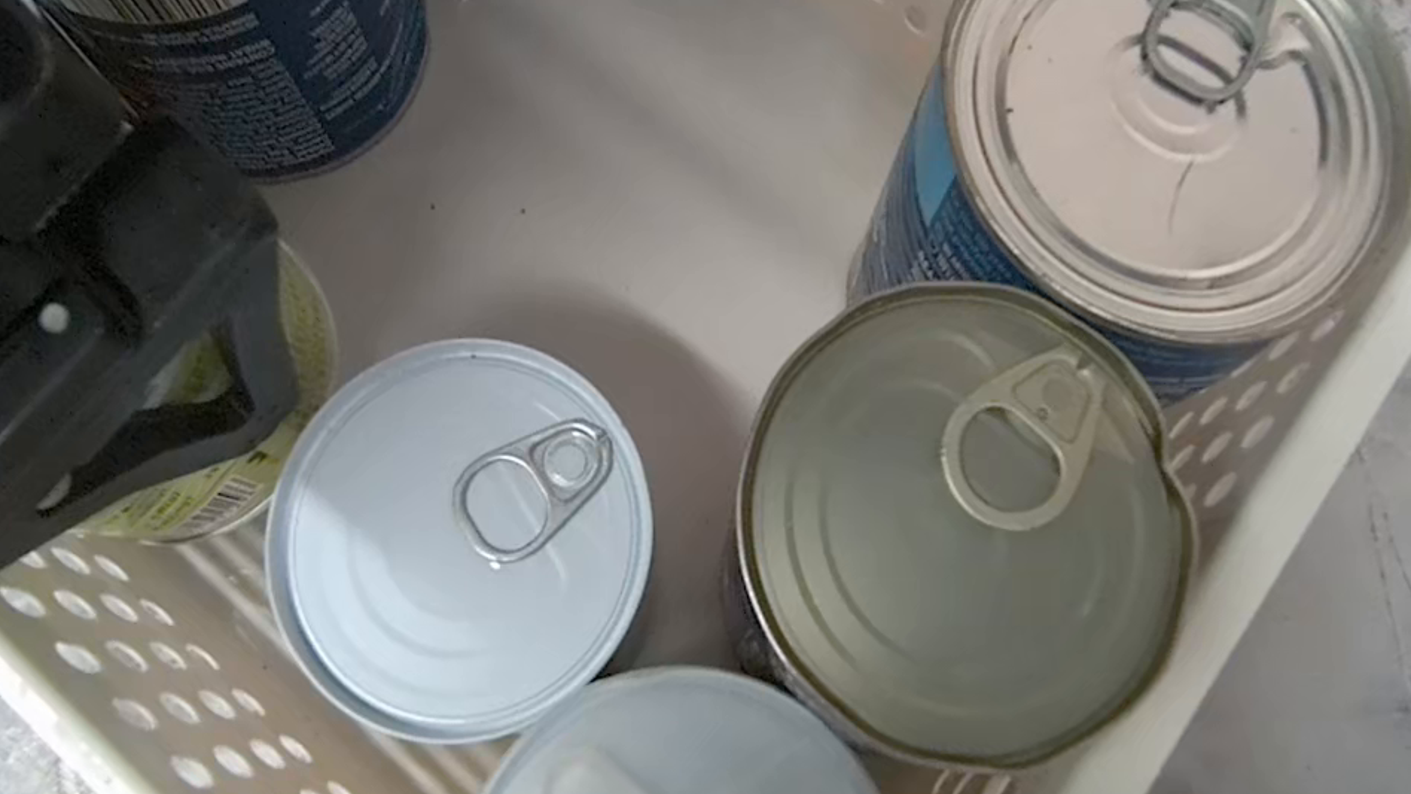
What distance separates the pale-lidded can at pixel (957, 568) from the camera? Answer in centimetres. 16 cm
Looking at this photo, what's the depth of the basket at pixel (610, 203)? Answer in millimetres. 282 mm
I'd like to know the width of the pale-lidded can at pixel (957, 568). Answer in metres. 0.07 m
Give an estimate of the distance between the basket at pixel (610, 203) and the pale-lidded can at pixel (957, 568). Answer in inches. 6 in
